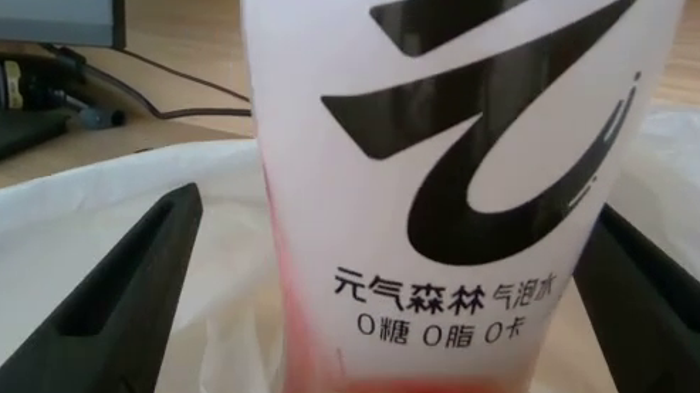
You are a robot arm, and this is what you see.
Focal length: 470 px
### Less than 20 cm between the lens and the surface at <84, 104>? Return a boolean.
false

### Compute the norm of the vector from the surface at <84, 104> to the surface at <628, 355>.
55.8 cm

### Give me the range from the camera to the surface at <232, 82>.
45.9 cm

